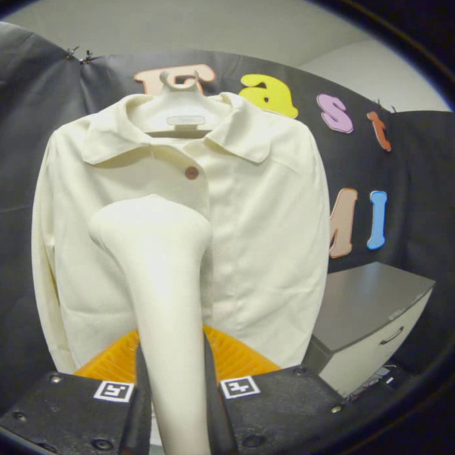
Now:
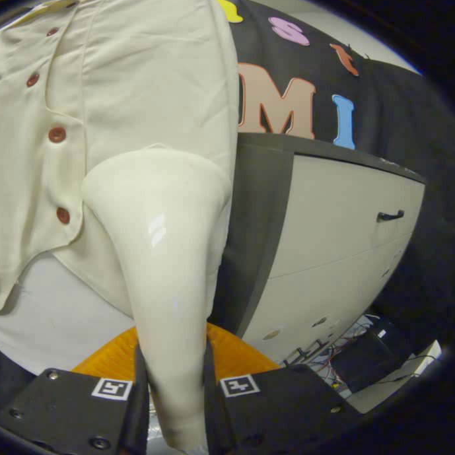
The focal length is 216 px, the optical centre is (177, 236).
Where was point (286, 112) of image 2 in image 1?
[332, 231]
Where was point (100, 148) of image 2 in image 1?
hidden
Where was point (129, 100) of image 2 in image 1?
[266, 346]
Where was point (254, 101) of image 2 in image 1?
hidden
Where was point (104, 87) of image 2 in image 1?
[253, 339]
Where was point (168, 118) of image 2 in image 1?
[284, 352]
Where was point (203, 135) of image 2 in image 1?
[298, 355]
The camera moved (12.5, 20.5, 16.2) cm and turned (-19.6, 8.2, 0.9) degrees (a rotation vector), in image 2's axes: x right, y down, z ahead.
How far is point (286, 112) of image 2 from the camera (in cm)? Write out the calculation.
Match in image 1: (332, 231)
Lens distortion: too large to triangulate
Estimated depth ≈ 53.0 cm
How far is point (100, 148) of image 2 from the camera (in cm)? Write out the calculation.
Match in image 1: hidden, so can't triangulate
Estimated depth ≈ 15.3 cm
